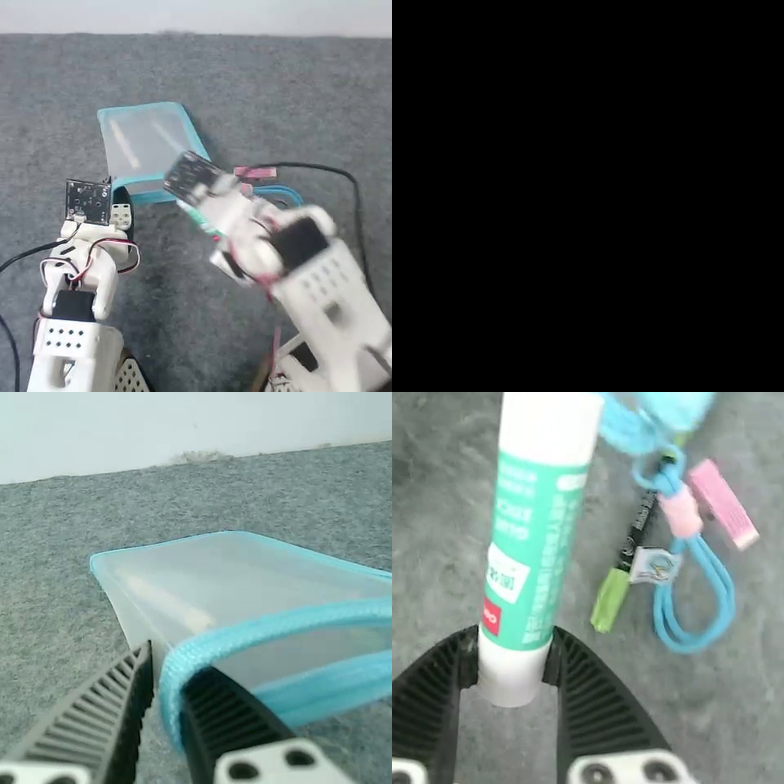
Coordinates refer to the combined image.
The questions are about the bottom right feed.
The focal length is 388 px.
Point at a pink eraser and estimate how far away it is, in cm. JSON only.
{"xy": [721, 504], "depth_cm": 24.8}
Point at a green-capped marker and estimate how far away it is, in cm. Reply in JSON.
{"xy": [626, 572], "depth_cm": 24.4}
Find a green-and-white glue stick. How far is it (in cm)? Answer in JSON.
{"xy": [531, 538], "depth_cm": 9.3}
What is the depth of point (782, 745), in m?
0.28
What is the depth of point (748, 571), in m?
0.26
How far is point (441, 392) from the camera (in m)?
0.23
